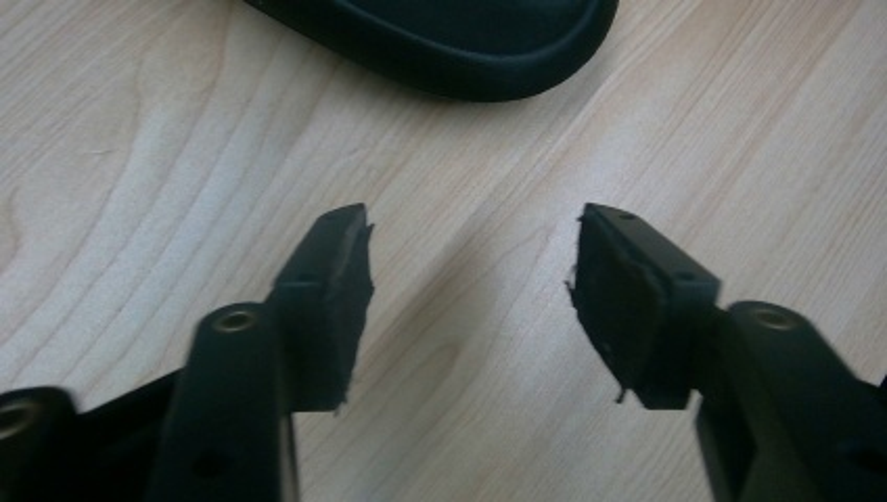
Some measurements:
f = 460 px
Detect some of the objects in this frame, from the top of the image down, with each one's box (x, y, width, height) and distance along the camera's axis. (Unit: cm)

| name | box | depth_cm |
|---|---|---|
| black plastic object | [247, 0, 370, 100] | 12.9 |
| black plastic object | [571, 205, 149, 205] | 9.4 |

